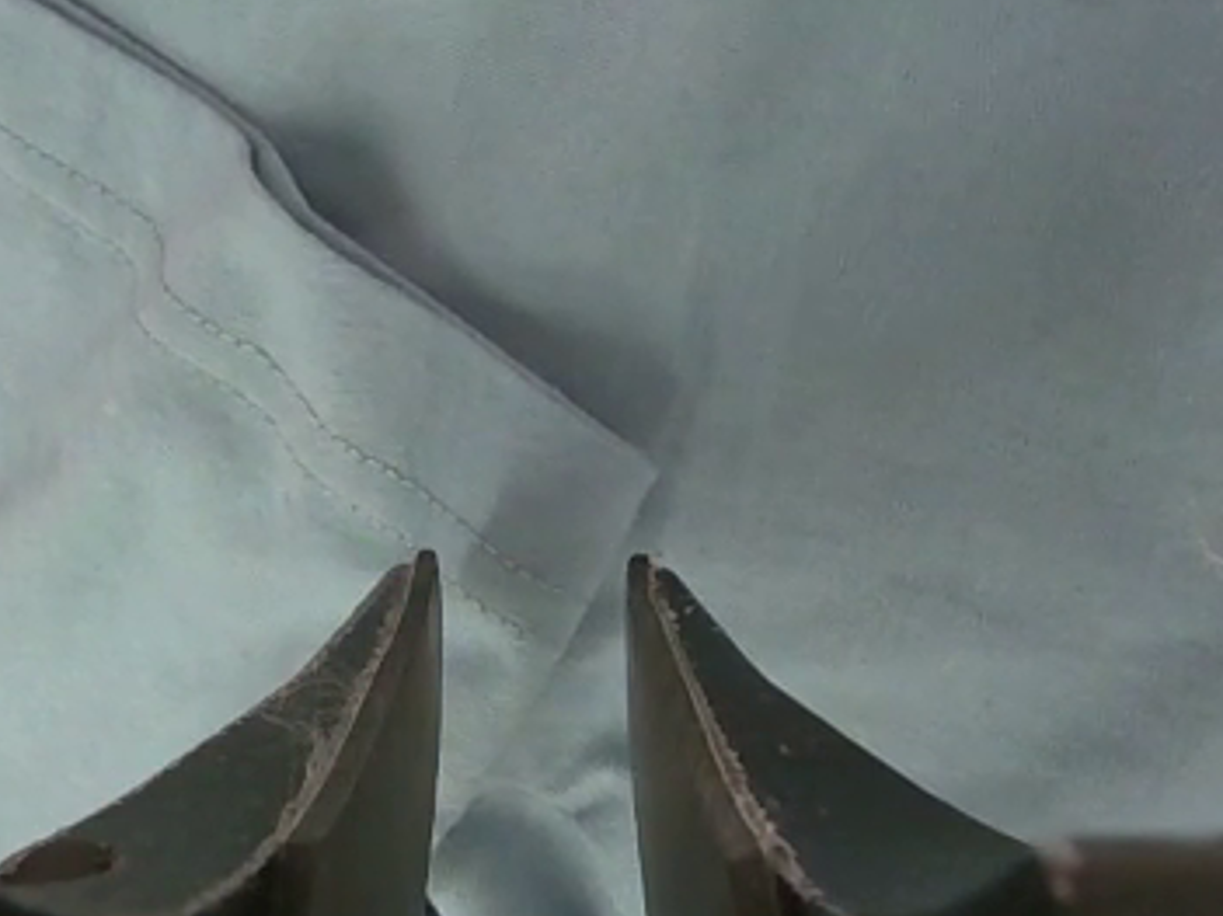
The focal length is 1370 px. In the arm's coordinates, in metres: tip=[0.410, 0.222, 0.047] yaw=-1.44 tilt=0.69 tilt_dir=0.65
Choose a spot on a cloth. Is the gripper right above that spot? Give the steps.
Cloth: at (1116, 315)
Where the gripper would land: (597, 531)
Error right in the image ≈ 0.056 m
Error up in the image ≈ 0.030 m
Image right, in the arm's axes = (cos(yaw), sin(yaw)) = (cos(-1.44), sin(-1.44)) = (0.130, -0.991)
Image up, in the arm's axes = (-sin(yaw), cos(yaw)) = (0.991, 0.130)
Move = error right × image right + error up × image up = 0.056 × (0.130, -0.991) + 0.030 × (0.991, 0.130) = (0.037, -0.052) m
Target = tip + move = (0.410, 0.222) + (0.037, -0.052) = (0.447, 0.170) m
Length of the move = √(0.037² + (-0.052)²) = 0.064 m
Lined up (within 0.02 m)? 0.064 ≥ 0.02, so no
